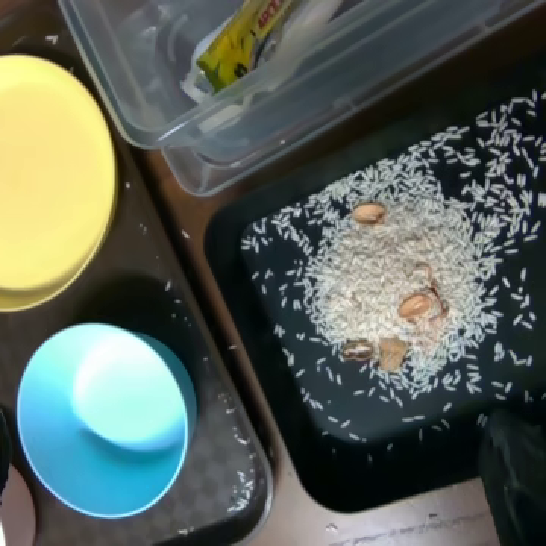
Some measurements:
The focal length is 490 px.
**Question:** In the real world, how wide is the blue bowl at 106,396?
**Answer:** 11.8 cm or so.

